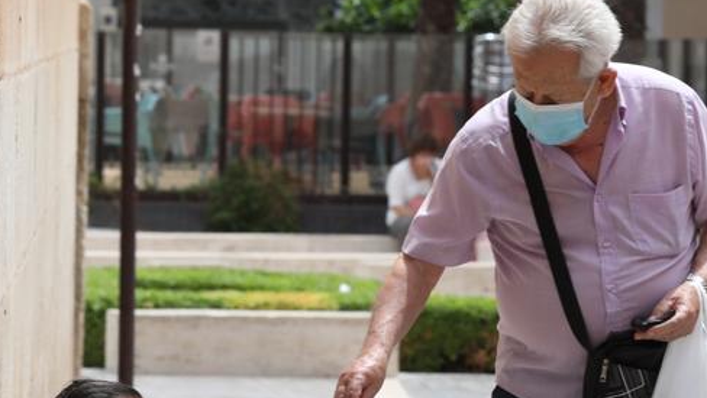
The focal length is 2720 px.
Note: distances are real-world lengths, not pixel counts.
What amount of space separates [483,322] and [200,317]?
5.49ft

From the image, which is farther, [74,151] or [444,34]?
[444,34]

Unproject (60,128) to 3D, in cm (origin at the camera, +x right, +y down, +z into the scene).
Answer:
(-82, -20, 763)

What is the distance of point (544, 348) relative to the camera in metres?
5.08

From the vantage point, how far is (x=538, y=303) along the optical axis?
509cm

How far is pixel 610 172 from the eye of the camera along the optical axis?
5026mm

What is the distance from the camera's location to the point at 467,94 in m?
26.5

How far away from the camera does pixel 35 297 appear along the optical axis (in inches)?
244

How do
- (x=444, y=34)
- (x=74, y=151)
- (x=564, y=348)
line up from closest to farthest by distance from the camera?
(x=564, y=348), (x=74, y=151), (x=444, y=34)

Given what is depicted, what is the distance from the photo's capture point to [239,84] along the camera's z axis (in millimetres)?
26568

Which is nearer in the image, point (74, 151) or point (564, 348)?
point (564, 348)

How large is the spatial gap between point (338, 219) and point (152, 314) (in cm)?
1149

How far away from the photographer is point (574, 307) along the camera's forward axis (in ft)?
16.4

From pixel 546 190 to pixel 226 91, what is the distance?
2137 centimetres

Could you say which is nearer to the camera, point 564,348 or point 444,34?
point 564,348

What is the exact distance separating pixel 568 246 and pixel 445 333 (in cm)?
1016

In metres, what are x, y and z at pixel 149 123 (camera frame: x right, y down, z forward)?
(-1.97, -0.73, 26.32)

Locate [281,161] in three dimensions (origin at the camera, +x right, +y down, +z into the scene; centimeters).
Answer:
(-70, -37, 2652)

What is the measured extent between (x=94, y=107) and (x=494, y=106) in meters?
21.4

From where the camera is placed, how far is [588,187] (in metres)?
5.03

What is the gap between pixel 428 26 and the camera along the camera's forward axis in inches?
1219

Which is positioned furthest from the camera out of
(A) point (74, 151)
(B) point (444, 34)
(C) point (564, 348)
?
(B) point (444, 34)

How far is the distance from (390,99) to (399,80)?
0.68ft
